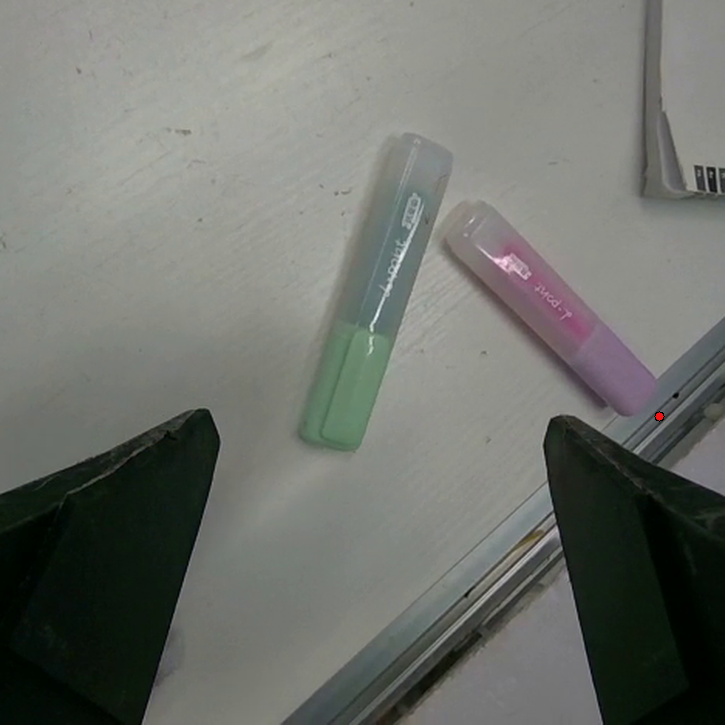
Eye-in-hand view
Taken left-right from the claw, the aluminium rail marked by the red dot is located 13.3 centimeters to the right.
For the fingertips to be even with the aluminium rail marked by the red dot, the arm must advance 8.7 centimeters.
